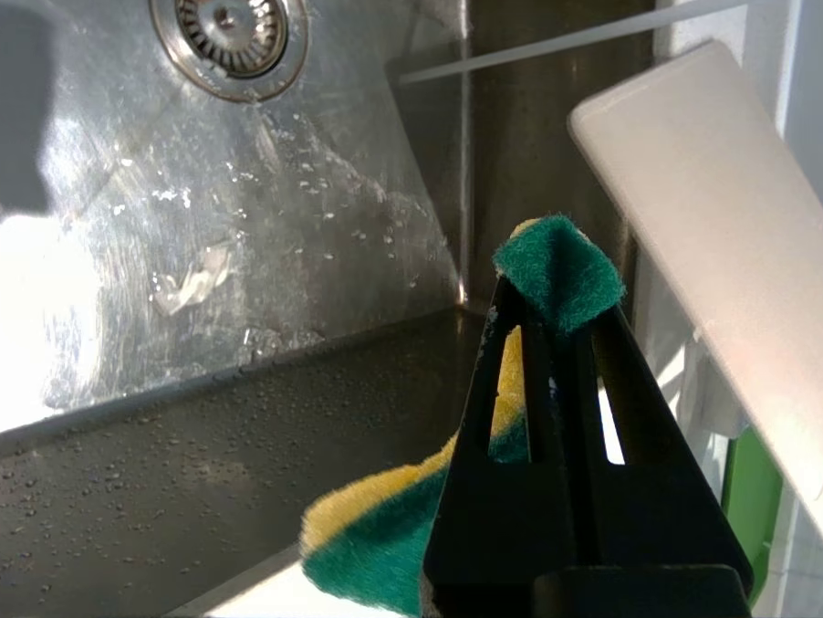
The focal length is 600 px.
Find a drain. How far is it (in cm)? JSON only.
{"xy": [227, 11], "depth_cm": 42.8}
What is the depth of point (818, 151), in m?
0.580
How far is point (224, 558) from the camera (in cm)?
29.2
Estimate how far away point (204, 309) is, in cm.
44.4
